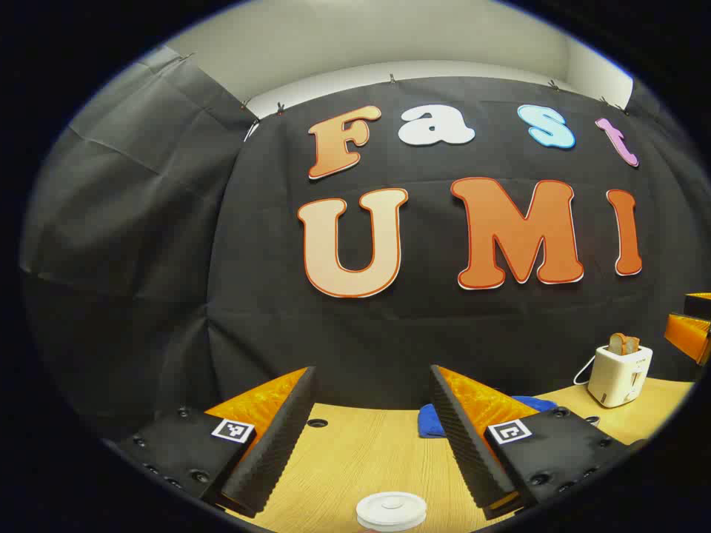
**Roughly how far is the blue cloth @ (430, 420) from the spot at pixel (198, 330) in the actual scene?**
27.8 inches

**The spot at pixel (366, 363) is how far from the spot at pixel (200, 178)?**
32.4 inches

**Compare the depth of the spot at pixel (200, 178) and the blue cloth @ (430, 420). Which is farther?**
the spot at pixel (200, 178)

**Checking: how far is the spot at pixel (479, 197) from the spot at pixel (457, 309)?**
12.9 inches

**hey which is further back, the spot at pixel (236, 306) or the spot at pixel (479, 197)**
the spot at pixel (236, 306)

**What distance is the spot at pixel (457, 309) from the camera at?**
20.8 inches

